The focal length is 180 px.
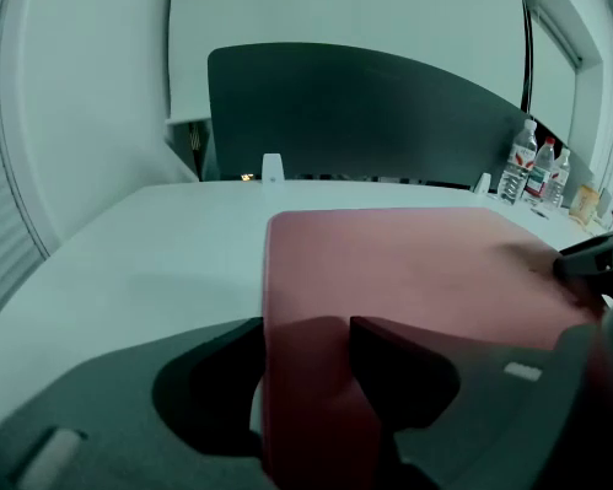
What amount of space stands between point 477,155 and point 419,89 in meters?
0.227

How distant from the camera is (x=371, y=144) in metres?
0.310

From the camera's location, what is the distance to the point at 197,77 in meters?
0.335

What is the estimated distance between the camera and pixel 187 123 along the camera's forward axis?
543 mm

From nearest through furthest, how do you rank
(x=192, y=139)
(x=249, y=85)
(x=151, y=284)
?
(x=151, y=284) → (x=249, y=85) → (x=192, y=139)

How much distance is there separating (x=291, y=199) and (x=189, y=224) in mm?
152

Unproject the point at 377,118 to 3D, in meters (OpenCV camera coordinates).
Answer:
(0.130, -0.229, 0.279)

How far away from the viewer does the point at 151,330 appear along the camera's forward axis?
0.343 ft

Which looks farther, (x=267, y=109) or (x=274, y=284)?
(x=267, y=109)

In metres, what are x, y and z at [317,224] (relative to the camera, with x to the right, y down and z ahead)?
(0.013, -0.024, 0.215)

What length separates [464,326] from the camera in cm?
10.9

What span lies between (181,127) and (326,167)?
0.577m

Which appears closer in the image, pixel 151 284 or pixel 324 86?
pixel 151 284

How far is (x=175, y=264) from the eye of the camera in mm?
161

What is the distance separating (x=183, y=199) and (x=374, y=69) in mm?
403

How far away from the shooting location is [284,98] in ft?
0.845

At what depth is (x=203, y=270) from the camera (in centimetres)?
15.7

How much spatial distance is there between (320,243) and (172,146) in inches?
24.91

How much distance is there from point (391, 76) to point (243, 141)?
0.292 m

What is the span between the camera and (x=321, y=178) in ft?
1.195

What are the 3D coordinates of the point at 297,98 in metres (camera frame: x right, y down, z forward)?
(-0.016, -0.246, 0.259)

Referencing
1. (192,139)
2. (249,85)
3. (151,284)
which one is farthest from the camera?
(192,139)

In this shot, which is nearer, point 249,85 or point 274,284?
point 274,284
